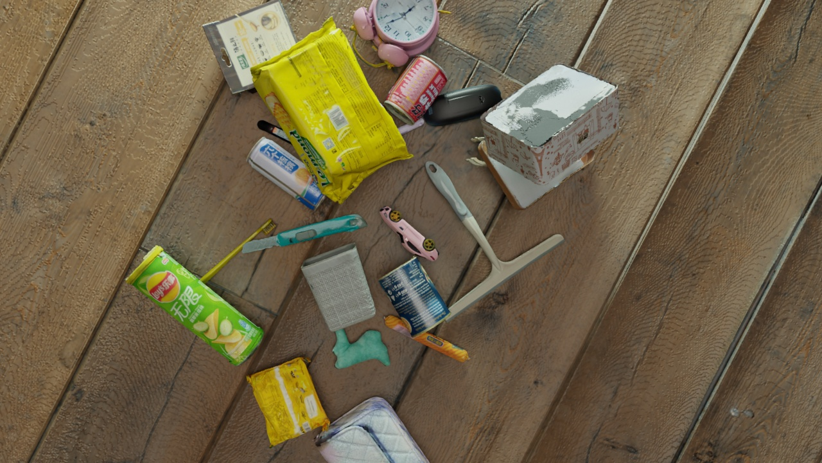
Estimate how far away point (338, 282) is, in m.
0.897
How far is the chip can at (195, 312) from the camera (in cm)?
91.8
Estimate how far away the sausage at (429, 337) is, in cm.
99.1
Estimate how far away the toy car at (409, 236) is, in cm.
96.3
